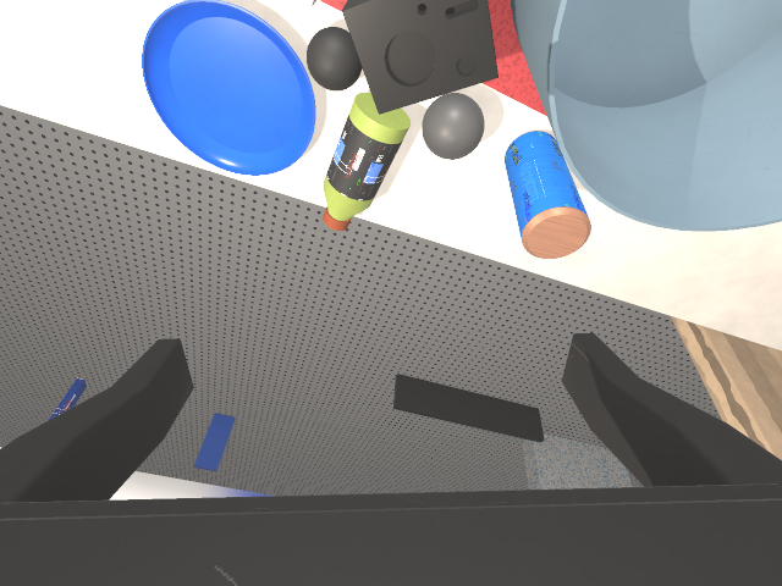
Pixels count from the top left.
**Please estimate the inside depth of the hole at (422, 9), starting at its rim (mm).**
12

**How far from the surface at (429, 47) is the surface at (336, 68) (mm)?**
79

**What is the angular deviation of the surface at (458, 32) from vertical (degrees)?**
90

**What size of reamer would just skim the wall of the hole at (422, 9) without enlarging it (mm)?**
7

